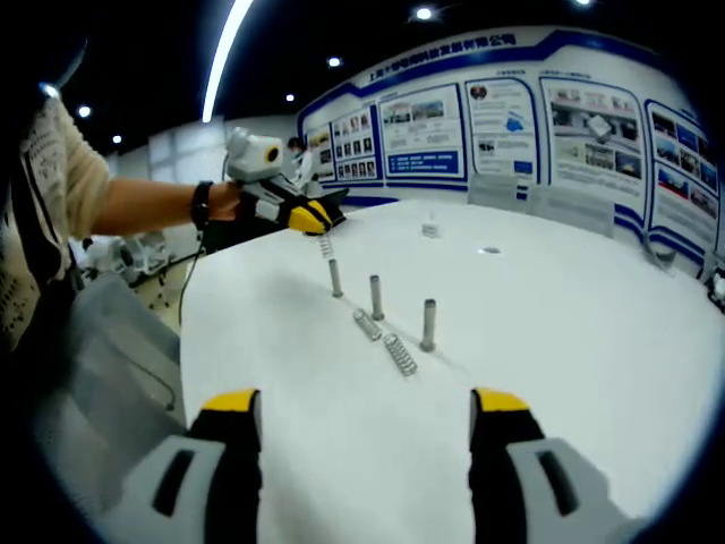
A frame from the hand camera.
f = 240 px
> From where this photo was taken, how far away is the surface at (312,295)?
Estimated at 1.2 feet.
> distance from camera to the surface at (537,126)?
4.1 feet or so.
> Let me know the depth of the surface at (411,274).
It's roughly 1.3 feet from the lens.
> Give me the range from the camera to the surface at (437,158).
Estimated at 7.2 feet.
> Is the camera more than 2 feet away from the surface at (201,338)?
no
